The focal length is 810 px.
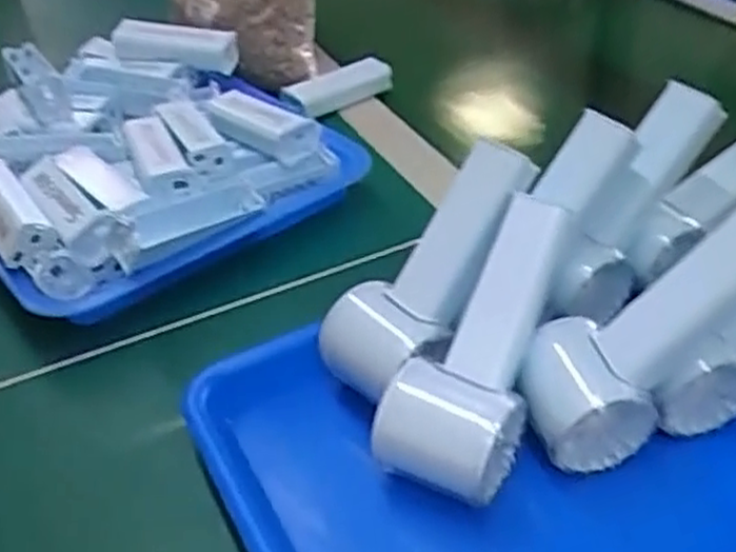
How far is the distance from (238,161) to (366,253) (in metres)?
0.13

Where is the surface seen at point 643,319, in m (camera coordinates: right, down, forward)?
(0.130, 0.021, 0.378)

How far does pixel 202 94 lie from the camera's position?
68.9 cm

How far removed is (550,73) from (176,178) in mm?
719

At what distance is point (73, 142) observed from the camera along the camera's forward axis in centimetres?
61.3

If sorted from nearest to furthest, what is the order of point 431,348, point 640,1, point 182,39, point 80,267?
point 431,348, point 80,267, point 182,39, point 640,1

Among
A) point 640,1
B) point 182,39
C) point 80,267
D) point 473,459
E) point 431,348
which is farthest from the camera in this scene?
point 640,1

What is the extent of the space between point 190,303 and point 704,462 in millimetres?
316

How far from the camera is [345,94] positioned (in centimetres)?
71.3

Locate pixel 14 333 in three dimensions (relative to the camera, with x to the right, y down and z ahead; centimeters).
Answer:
(-26.3, 4.3, 60.6)

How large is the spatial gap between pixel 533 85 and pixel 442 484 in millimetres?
837

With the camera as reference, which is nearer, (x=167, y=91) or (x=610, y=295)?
(x=610, y=295)

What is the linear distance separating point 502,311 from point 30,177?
35.8cm

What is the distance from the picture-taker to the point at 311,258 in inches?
21.51

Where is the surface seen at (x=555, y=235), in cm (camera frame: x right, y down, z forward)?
(9.4, -2.0, 40.2)

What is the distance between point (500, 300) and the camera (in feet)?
1.29

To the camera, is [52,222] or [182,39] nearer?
[52,222]

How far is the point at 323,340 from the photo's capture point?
0.43 m

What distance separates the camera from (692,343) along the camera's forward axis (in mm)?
369

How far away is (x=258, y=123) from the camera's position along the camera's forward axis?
0.61 meters

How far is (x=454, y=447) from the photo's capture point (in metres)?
0.37

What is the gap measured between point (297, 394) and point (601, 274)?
18.2cm
